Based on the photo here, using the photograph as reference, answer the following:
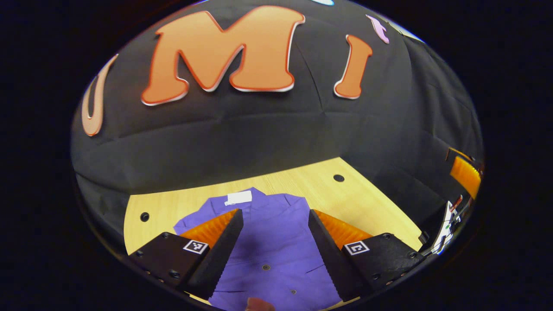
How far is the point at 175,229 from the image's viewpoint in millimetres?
324

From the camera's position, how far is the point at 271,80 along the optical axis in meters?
0.27

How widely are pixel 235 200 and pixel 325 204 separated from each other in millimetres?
342

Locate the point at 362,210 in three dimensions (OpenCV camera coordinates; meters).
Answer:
(0.350, 0.239, 0.449)

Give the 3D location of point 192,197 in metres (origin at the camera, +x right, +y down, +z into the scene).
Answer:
(-0.343, 0.181, 0.470)

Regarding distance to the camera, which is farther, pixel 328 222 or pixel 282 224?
pixel 282 224

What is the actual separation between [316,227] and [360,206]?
1.595 feet

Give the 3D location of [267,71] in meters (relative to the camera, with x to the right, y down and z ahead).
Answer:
(-0.020, -0.217, 0.248)

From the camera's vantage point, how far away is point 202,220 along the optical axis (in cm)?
37.7

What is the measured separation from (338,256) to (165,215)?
0.59 metres

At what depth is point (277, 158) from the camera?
53.9 centimetres

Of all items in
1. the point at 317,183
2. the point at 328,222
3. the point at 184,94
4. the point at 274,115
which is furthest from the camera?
the point at 317,183

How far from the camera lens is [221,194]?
19.93 inches

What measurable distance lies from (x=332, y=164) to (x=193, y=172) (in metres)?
0.67

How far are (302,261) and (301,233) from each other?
111 mm

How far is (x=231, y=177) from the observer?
0.55 metres

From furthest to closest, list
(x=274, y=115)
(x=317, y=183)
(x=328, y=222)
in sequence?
(x=317, y=183)
(x=274, y=115)
(x=328, y=222)

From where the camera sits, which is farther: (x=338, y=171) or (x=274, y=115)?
(x=338, y=171)

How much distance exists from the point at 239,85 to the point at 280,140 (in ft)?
0.79

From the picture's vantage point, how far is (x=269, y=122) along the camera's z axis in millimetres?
390

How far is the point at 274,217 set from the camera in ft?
1.45

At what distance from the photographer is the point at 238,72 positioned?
9.97 inches
